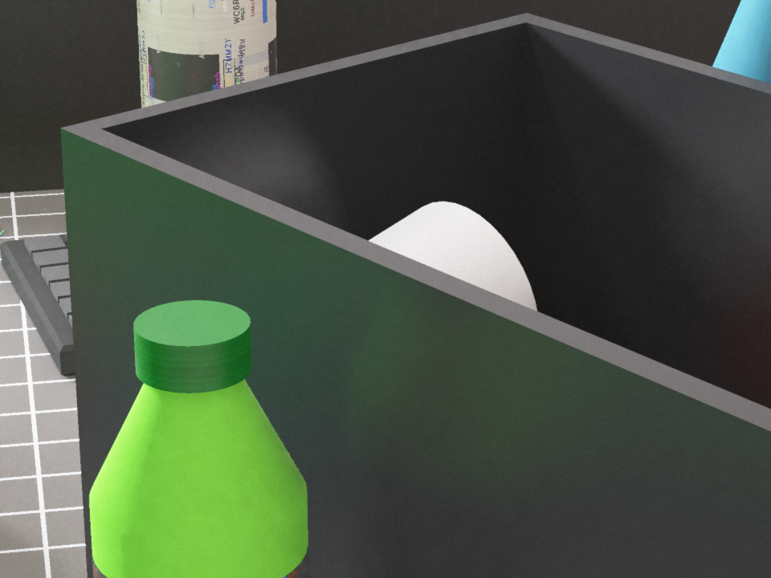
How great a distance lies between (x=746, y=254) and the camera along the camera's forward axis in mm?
760

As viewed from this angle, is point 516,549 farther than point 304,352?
No

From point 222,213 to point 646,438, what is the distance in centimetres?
16.5

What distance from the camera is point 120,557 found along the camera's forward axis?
1.927 ft

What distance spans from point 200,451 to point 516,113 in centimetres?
28.1

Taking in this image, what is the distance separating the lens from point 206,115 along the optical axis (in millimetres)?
729

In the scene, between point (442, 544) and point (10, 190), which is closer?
point (442, 544)

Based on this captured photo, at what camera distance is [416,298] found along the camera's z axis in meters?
0.59

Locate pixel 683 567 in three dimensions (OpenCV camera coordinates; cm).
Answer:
(7.0, 6.6, 53.8)

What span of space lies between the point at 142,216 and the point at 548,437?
173mm

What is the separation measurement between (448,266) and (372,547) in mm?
123

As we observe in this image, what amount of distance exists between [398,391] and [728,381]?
8.25 inches

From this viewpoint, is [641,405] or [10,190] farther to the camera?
[10,190]

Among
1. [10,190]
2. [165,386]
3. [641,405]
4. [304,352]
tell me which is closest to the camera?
[641,405]

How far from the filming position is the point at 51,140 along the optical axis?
1261 mm

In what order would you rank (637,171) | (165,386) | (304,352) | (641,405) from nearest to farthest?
1. (641,405)
2. (165,386)
3. (304,352)
4. (637,171)

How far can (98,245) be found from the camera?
0.70 metres

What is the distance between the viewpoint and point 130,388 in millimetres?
712

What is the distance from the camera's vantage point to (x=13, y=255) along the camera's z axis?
3.380 feet

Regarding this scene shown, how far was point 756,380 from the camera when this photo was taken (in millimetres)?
771

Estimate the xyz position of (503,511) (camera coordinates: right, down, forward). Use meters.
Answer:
(0.030, 0.057, 0.585)

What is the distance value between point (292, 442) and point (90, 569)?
0.14 m

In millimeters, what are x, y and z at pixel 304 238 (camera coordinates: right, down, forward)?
(-22, -14, 621)
